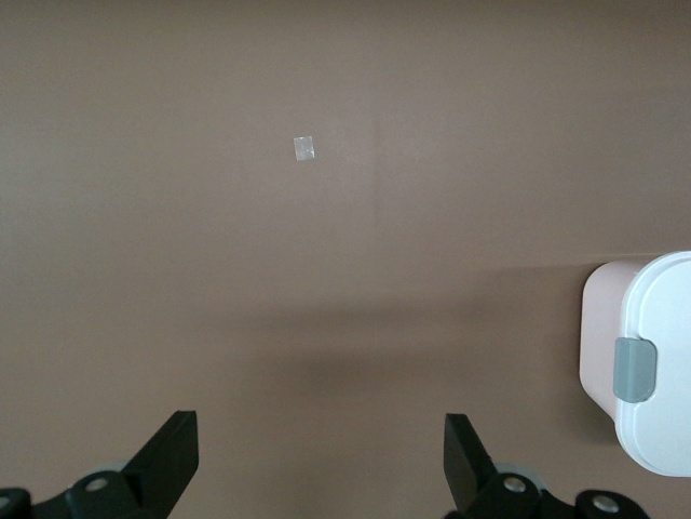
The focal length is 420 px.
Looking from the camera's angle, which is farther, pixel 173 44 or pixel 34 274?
pixel 34 274

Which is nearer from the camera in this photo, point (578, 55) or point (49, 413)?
point (578, 55)

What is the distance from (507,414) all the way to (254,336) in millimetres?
367

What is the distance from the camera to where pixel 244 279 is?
56.3 cm

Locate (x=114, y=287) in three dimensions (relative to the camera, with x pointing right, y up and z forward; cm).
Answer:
(-32.0, -3.1, 56.9)

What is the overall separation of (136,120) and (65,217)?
164mm

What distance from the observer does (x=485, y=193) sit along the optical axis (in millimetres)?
541

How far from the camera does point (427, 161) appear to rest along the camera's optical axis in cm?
53.8

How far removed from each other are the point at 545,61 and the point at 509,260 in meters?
0.25

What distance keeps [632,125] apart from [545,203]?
144 millimetres

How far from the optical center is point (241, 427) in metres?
0.59

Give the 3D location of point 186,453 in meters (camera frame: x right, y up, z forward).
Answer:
(-0.055, -0.064, 0.141)

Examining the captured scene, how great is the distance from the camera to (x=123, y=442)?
1.957ft

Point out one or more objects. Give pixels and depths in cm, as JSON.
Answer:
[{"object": "box", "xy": [659, 369], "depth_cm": 41.7}]

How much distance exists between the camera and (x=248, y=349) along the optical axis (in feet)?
1.89

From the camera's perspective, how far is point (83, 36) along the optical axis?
0.53 m

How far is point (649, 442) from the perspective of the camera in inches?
16.79
